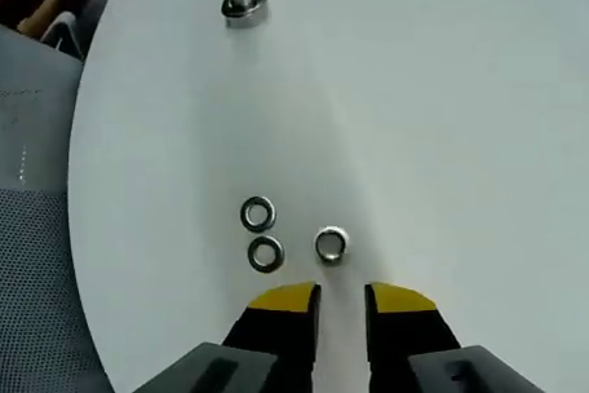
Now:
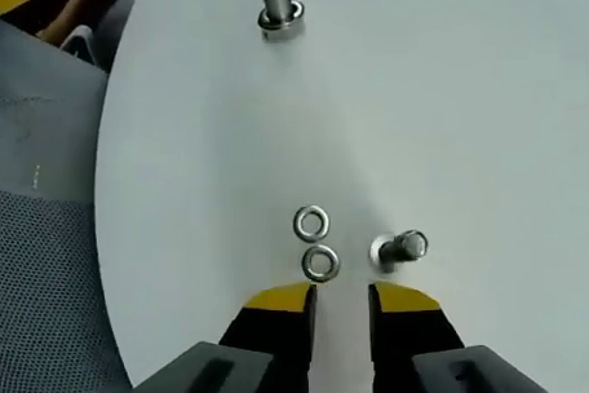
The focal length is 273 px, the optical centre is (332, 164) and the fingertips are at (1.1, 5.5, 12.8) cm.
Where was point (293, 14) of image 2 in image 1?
[256, 1]
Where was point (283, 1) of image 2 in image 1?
out of view
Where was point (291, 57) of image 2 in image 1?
[255, 45]
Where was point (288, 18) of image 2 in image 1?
[251, 5]
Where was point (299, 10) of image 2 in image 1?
out of view
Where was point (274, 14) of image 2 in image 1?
[237, 2]
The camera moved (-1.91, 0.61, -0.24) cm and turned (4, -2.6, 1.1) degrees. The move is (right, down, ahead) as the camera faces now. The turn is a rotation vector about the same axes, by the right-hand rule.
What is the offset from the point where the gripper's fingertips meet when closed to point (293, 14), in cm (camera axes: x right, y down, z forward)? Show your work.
In image 1: (256, 1)
Lens distortion: too large to triangulate
Estimated depth ≈ 18.0 cm
Right of the camera ≈ -2.9 cm
Down from the camera ≈ -11.1 cm
Offset = (right, down, depth) - fingertips = (-2.9, -11.1, 18.0) - (1.1, 5.5, 12.8) = (-4.0, -16.6, 5.2) cm
Between the fingers? no
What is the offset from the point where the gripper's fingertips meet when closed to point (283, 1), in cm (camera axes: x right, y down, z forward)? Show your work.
In image 1: out of view, so can't triangulate
Estimated depth ≈ 16.8 cm
Right of the camera ≈ -3.5 cm
Down from the camera ≈ -11.6 cm
Offset = (right, down, depth) - fingertips = (-3.5, -11.6, 16.8) - (1.1, 5.5, 12.8) = (-4.6, -17.1, 4.0) cm
Between the fingers? no
